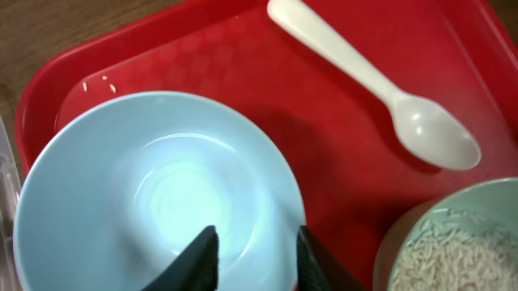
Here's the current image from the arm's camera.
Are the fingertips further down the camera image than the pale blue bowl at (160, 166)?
Yes.

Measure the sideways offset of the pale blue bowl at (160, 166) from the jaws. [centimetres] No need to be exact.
Should be 5 centimetres to the left.

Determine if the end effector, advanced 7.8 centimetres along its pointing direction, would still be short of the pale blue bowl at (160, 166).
no

